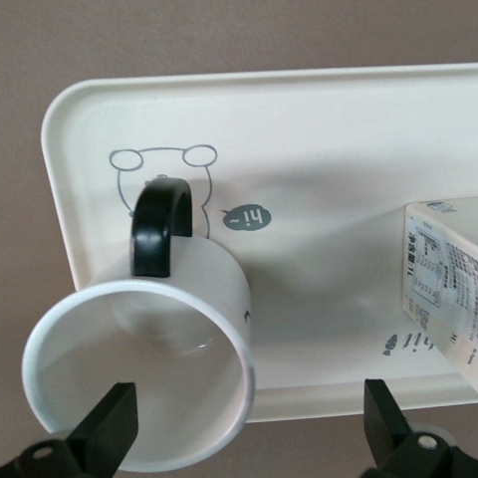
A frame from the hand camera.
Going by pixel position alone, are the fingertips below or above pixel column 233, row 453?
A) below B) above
B)
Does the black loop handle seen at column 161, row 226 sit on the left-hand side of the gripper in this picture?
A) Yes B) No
A)
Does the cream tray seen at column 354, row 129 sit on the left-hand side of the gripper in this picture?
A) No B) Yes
A)
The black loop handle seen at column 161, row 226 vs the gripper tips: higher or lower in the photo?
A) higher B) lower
A)
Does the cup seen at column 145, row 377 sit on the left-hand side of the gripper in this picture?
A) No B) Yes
B)
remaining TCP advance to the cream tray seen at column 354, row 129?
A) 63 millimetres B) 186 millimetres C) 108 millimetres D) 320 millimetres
A)
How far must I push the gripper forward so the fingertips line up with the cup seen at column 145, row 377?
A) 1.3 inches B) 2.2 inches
B)
